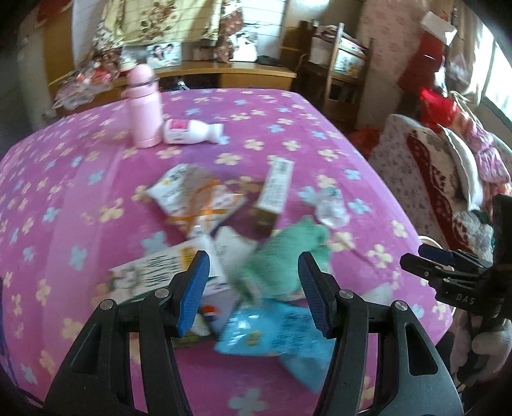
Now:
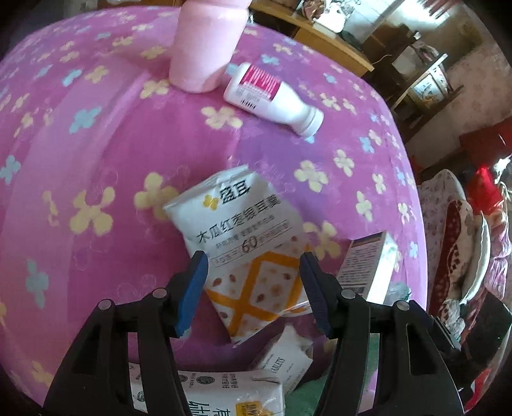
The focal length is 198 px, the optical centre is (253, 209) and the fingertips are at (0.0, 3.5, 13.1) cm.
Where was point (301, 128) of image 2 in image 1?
[214, 138]
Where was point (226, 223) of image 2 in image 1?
[175, 187]
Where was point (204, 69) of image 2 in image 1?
[150, 132]
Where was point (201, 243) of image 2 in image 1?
[165, 200]
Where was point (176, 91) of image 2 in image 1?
[141, 149]
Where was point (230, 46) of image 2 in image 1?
[158, 115]
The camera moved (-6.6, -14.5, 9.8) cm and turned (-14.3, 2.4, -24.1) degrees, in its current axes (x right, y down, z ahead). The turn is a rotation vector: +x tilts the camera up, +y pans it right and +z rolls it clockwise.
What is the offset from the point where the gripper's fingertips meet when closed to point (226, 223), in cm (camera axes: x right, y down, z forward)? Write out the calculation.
Same point in image 1: (175, 187)
Lens distortion: small
Corrected for the turn = (175, 187) rotated by (14.3, -2.4, 24.1) degrees = (187, 99)
Parallax in y = 99 − 223 = -124 px
Pixels from centre = 99 − 209 = -110 px
Depth = (focal length × move down − pixels from centre × move ahead) / parallax = (198 × (-14.5) − (-110) × 9.8) / (-124) = (-2871 − (-1078)) / (-124) = -1793 / (-124) = 14.5 cm
Right of the camera = (x − centre x) × depth / focal length = (226 − 253) × 14.5 / 198 = -2.0 cm
Down from the camera = (y − centre y) × depth / focal length = (223 − 209) × 14.5 / 198 = 1.0 cm
Offset = (right, down, depth) − fingertips = (-2.0, 1.0, 14.5) − (0.0, 3.5, 13.1) = (-2.0, -2.5, 1.4) cm
Is that point where the fingertips would close? no
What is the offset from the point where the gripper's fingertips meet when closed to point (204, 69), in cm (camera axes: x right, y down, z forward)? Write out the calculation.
Same point in image 1: (150, 132)
Lens distortion: too large to triangulate
Estimated depth ≈ 16.1 cm
Right of the camera ≈ -5.0 cm
Down from the camera ≈ -14.4 cm
Offset = (right, down, depth) − fingertips = (-5.0, -14.4, 16.1) − (0.0, 3.5, 13.1) = (-5.0, -17.9, 3.0) cm
Is that point where the fingertips would close? no
